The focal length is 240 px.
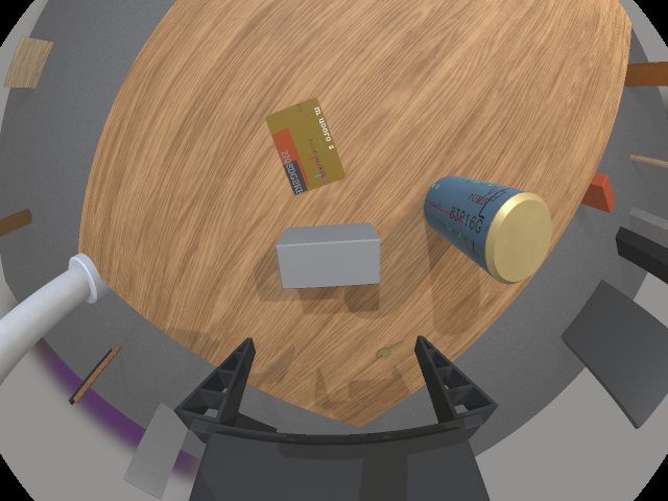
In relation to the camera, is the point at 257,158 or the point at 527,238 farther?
the point at 257,158

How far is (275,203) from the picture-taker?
0.238 meters

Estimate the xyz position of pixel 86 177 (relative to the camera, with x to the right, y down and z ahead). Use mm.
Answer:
(-1754, -513, 1019)

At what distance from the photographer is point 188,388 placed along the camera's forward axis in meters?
1.699

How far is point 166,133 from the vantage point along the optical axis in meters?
0.205

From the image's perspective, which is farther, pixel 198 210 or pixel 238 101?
pixel 198 210

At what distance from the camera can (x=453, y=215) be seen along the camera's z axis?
17.4 cm

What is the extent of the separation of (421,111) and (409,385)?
38.7 centimetres

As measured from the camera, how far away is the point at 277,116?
0.677 ft

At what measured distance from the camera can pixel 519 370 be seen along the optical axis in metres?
1.707

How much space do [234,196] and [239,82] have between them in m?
0.121

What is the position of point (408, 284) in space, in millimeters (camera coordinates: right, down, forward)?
(87, 40, 273)

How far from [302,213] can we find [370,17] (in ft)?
0.746

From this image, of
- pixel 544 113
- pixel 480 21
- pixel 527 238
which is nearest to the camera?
pixel 527 238

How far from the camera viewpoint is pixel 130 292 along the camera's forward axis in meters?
0.277

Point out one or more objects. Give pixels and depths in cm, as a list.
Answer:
- block [329, 256]: 19.9 cm
- card [305, 146]: 21.8 cm
- can [491, 224]: 12.6 cm
- key [387, 351]: 30.6 cm

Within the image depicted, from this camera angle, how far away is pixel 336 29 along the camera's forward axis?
173mm

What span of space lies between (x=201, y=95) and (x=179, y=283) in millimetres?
229
